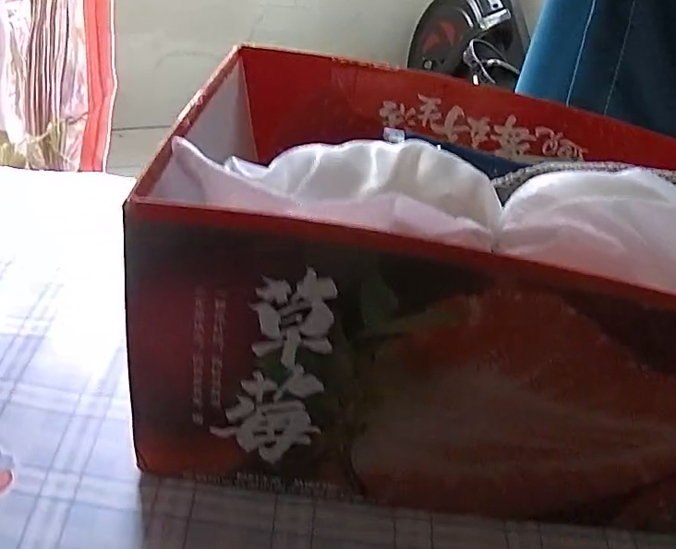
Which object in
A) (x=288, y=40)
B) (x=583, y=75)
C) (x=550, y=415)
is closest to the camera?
(x=550, y=415)

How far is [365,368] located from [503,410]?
0.055m

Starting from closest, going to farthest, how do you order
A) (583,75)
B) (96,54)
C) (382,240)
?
(382,240) < (583,75) < (96,54)

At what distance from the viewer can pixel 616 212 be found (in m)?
0.255

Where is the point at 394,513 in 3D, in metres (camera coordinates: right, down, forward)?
(0.024, 0.101, 0.281)

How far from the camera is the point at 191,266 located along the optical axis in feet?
0.732

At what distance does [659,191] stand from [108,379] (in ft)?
0.892

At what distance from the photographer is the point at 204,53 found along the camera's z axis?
1.951 meters

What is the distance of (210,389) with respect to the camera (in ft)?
0.821

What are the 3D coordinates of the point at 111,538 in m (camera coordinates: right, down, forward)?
(-0.092, 0.101, 0.249)

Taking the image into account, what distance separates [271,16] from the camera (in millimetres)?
1947

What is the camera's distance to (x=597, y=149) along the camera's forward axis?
0.419 meters

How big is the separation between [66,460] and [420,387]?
0.519ft

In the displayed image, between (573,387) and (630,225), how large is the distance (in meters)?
0.068

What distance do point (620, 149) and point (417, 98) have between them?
134 mm

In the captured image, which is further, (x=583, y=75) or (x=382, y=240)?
(x=583, y=75)

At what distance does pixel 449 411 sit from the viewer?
0.820ft

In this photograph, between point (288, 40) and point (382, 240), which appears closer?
point (382, 240)

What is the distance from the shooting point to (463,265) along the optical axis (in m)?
0.218

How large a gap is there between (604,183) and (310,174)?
4.79 inches

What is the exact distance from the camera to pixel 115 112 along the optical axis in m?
1.948

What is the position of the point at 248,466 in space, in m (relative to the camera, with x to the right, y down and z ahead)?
(-0.037, 0.077, 0.272)
